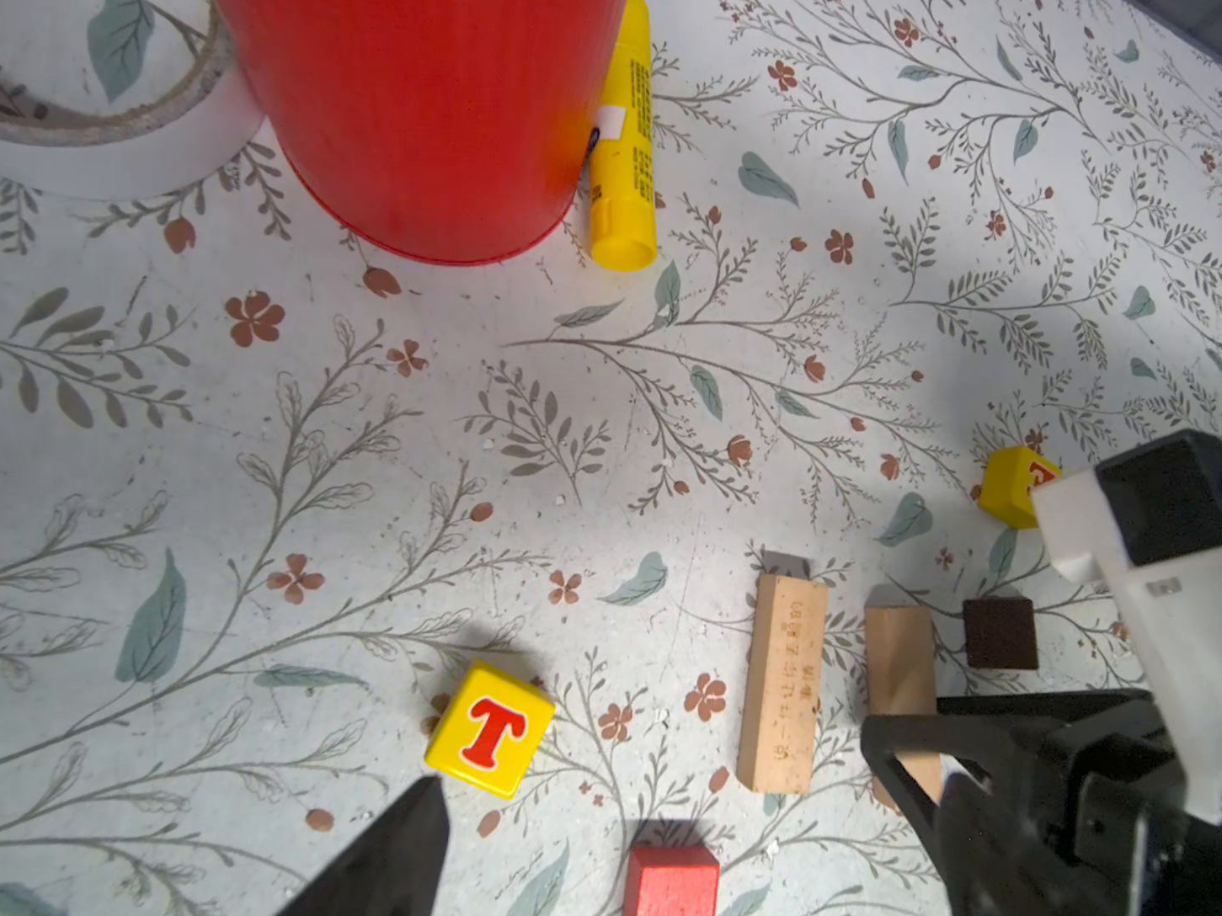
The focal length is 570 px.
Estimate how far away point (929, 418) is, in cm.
27.9
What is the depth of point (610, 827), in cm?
20.4
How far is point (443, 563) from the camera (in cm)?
19.5
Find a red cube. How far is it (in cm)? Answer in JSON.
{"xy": [671, 894], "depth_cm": 19.4}
